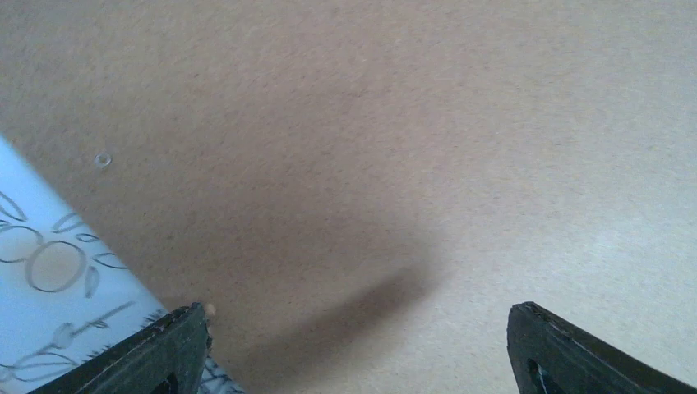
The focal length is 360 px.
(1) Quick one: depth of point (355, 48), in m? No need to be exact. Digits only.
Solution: 0.13
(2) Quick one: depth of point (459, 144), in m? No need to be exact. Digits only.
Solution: 0.15
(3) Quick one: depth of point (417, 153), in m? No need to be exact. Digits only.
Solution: 0.14
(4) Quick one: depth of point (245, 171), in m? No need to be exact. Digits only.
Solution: 0.11
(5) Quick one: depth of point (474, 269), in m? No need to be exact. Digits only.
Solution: 0.14
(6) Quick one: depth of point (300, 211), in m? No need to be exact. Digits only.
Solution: 0.12
